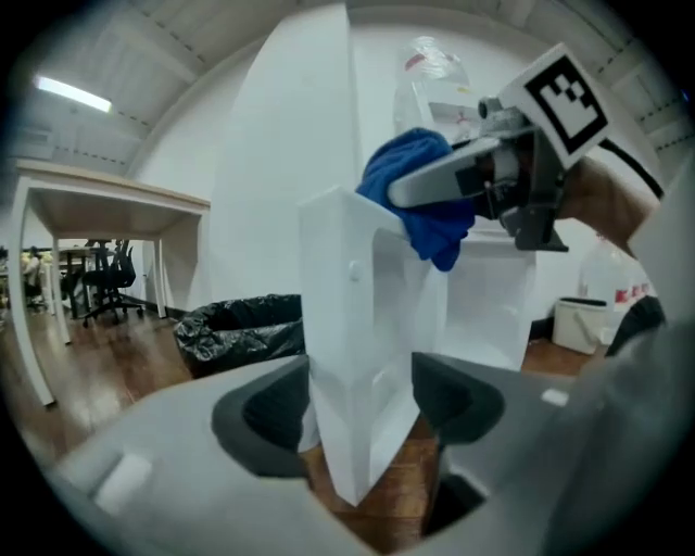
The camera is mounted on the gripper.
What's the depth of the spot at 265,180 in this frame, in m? About 0.400 m.
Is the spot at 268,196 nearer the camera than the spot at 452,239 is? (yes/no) No.
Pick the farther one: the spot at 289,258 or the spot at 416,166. The spot at 289,258.
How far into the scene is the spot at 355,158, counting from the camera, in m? About 0.351 m.
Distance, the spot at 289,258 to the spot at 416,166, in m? About 0.365 m.
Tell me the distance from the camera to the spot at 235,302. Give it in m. About 0.324 m.
